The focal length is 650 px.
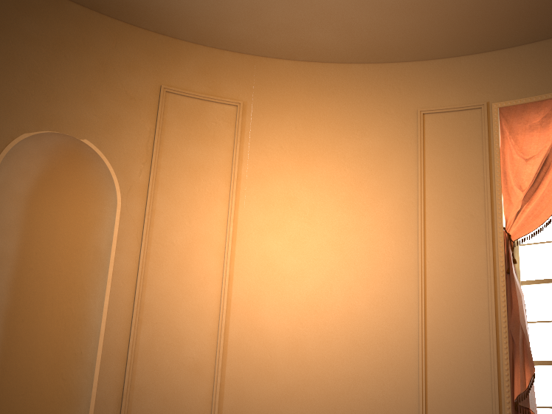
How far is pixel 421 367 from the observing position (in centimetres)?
490

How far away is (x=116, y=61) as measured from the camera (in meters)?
5.39

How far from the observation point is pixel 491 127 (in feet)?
17.6

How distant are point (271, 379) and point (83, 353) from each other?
4.67ft

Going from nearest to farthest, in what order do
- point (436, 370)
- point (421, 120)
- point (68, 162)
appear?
point (436, 370) → point (68, 162) → point (421, 120)

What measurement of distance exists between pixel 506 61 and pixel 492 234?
1507mm

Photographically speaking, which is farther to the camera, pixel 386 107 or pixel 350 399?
pixel 386 107

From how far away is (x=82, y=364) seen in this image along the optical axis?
189 inches

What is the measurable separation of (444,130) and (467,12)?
952mm

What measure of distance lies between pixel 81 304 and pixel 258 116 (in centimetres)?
215

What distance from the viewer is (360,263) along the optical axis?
17.3 feet

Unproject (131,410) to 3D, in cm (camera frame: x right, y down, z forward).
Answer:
(-104, 147, 469)

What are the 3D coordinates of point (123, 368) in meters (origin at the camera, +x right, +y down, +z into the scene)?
(-1.11, 1.18, 4.75)

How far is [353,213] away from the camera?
543 cm

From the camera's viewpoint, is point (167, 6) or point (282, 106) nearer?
point (167, 6)

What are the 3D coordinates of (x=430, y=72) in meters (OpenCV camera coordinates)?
(1.35, -1.17, 5.73)

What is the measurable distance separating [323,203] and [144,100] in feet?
5.58

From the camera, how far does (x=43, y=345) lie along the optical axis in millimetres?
4925

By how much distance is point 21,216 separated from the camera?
5081 millimetres

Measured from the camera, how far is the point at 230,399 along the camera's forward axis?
16.1ft

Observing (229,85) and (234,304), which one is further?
(229,85)

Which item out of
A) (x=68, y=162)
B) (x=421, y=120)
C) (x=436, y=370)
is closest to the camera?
(x=436, y=370)

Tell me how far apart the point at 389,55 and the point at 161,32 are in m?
1.97
